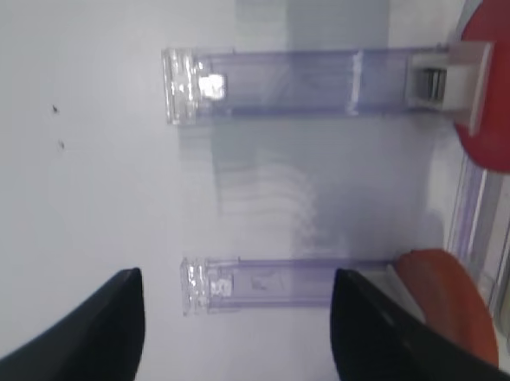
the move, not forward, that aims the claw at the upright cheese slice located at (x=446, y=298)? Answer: Right by 9.3 centimeters / down by 4.5 centimeters
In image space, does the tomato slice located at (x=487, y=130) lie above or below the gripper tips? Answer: Above
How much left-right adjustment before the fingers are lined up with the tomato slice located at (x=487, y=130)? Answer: Right by 10.9 centimeters
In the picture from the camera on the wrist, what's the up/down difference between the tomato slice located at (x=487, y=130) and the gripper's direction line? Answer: Up by 2.6 centimeters
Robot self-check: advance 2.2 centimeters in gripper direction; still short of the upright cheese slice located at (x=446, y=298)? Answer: Yes
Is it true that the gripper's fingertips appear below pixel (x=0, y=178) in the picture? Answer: Yes
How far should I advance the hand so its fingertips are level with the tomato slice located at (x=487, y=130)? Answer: 7.8 centimeters
